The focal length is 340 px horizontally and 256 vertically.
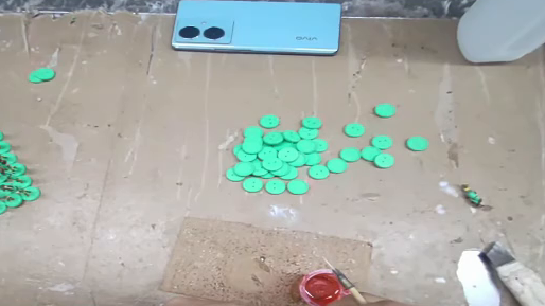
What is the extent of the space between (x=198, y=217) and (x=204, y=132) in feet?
0.357

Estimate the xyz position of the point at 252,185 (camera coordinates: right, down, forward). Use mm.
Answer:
(-18, 37, 301)

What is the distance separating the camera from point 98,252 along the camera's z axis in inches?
10.02

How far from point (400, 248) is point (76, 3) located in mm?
455

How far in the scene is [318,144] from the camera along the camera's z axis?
32.9cm

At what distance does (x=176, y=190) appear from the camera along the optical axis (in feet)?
0.961

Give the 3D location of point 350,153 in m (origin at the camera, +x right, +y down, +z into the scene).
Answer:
(0.068, 0.003, 0.328)

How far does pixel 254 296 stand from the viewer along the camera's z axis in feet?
0.808

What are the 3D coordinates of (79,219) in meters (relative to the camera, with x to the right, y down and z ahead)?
(-0.171, 0.074, 0.268)

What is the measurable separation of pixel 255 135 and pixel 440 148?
0.166 m

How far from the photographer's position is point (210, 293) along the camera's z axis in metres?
0.243

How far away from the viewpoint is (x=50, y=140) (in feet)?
1.003

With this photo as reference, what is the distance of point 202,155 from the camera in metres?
0.315

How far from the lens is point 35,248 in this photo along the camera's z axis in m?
0.250

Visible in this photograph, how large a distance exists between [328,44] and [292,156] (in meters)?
0.154

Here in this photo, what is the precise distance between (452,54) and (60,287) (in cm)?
46.0

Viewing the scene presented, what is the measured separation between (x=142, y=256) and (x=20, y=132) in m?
0.202

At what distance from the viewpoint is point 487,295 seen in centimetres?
27.5
